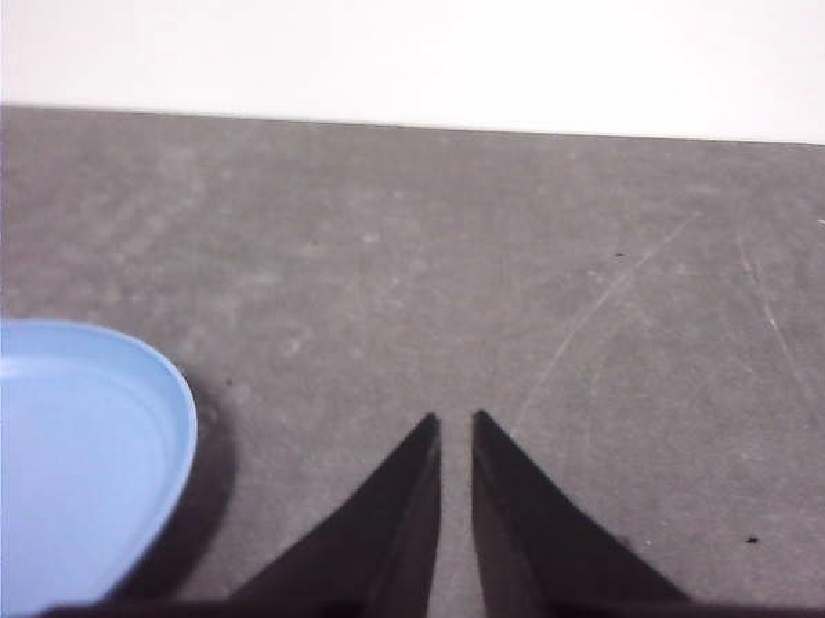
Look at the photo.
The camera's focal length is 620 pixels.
<question>Gripper needs to go left or right to reach the blue plate seen at (78,458)?</question>
<answer>Looks like left.</answer>
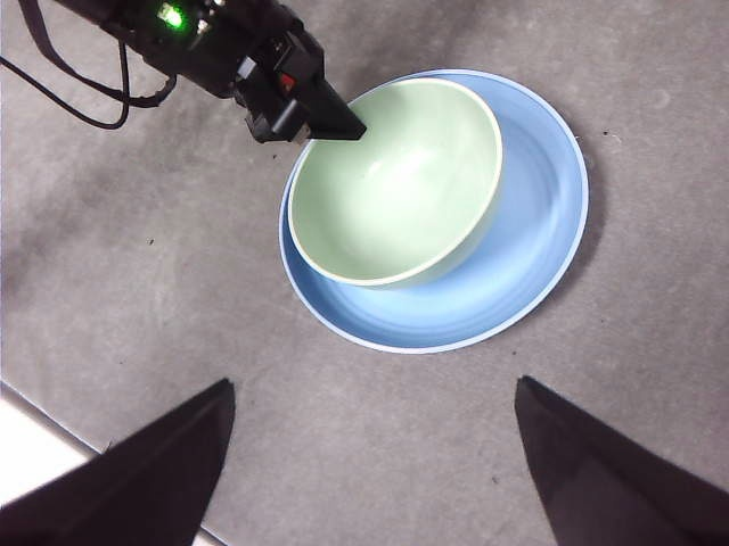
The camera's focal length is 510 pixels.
<question>Gripper needs to go left or right to reach the bowl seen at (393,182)?</question>
<answer>Looks like right.</answer>
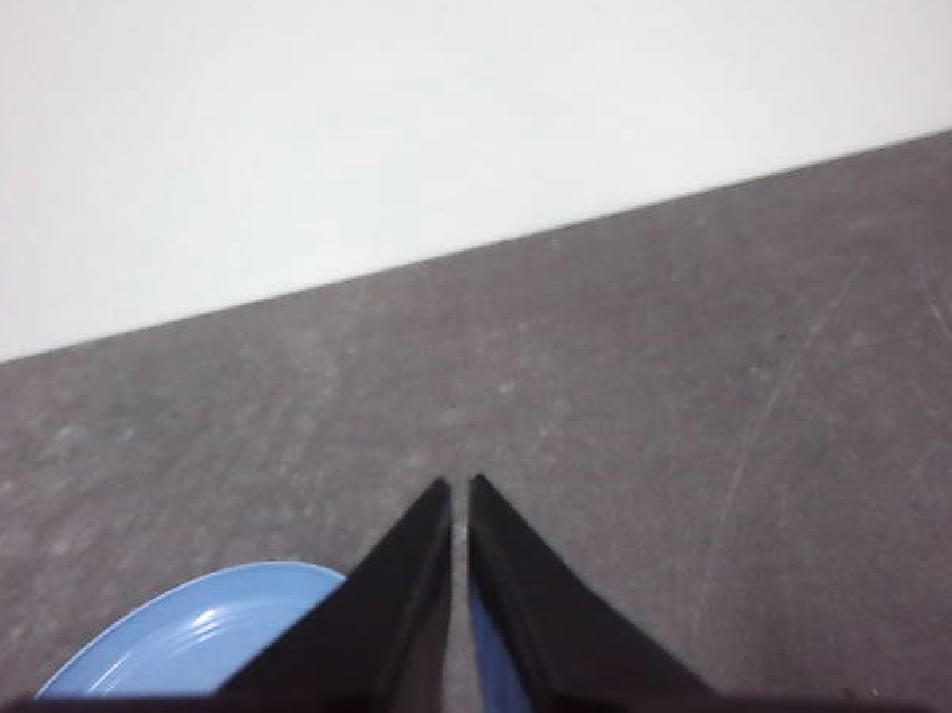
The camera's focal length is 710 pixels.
<question>Gripper needs to go left or right to reach the blue plate seen at (197,635)?</question>
<answer>Looks like left.</answer>
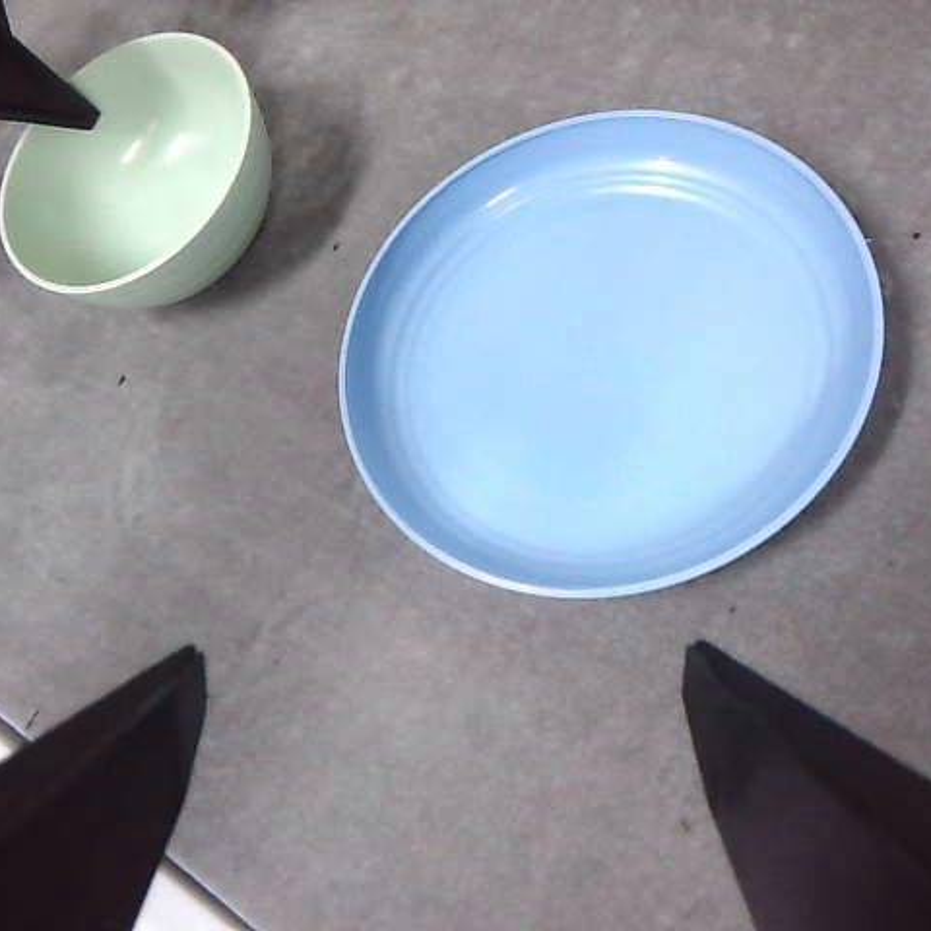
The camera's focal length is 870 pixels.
<question>Gripper needs to go left or right to reach the plate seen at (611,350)?</question>
<answer>Looks like right.</answer>
